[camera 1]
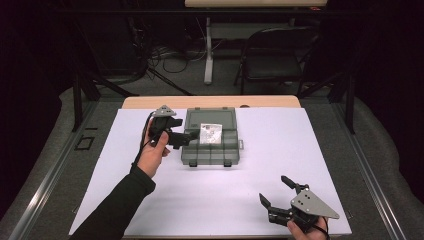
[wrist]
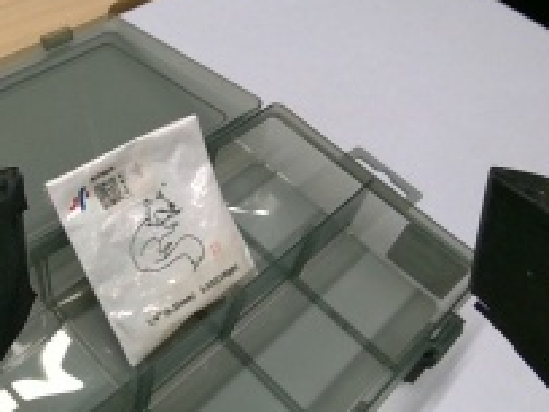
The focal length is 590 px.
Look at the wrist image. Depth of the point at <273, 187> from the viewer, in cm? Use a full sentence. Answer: The photo places the point at <273, 187> at a depth of 32.2 centimetres.
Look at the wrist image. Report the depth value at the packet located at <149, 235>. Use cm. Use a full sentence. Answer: The camera's distance to the packet located at <149, 235> comes out to 24.5 centimetres.
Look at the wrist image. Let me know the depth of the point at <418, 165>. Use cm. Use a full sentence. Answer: By my estimate, the point at <418, 165> is 36.1 centimetres from the camera.
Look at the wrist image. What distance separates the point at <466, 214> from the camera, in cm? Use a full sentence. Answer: The point at <466, 214> is at a depth of 34.5 centimetres.
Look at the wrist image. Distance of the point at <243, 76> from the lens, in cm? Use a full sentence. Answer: The camera is separated from the point at <243, 76> by 37.5 centimetres.
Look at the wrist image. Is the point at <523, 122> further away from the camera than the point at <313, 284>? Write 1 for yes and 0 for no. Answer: 1
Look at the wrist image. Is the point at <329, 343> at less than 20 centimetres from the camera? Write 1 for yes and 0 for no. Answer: 0
